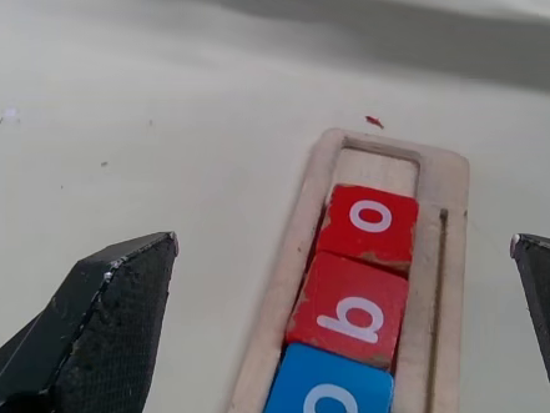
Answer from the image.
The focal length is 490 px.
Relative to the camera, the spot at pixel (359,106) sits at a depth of 21.8 centimetres.
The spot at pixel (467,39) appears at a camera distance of 25.3 centimetres.
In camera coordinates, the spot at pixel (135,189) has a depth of 19.0 centimetres.
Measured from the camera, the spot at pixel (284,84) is 22.9 centimetres away.
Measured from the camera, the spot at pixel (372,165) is 19.6 centimetres away.
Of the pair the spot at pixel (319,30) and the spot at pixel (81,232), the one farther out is the spot at pixel (319,30).
